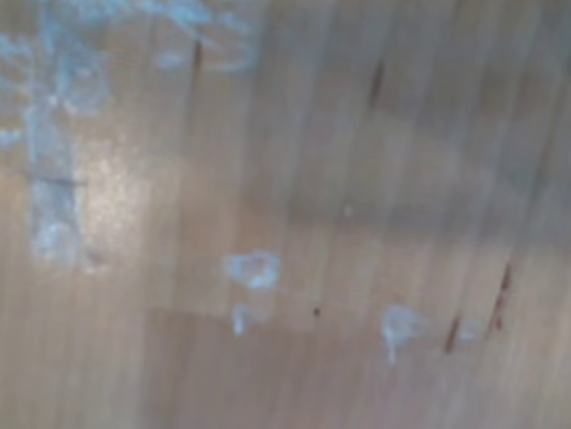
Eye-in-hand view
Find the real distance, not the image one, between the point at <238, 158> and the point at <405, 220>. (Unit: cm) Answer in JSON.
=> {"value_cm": 2.1}
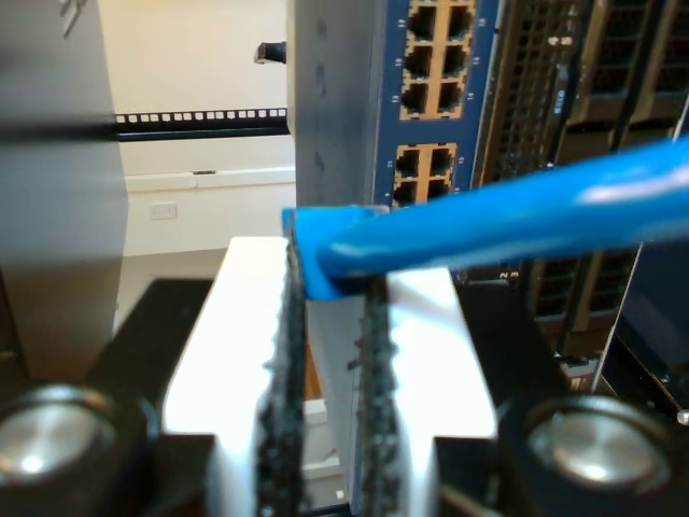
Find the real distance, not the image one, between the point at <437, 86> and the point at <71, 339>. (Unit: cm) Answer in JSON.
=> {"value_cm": 25.6}
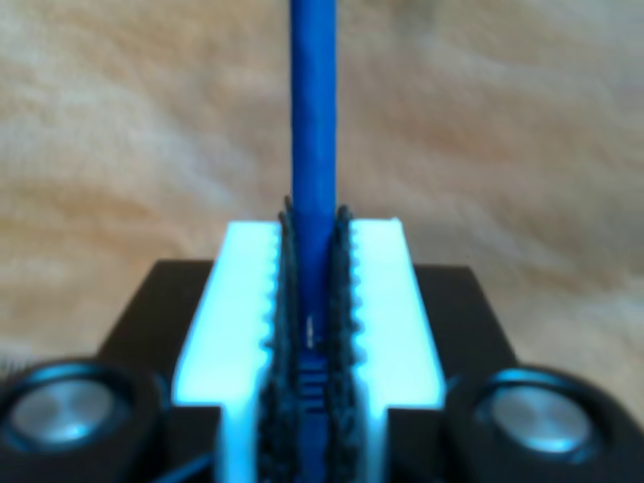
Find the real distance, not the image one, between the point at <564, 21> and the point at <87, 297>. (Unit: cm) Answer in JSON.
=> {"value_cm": 24.1}
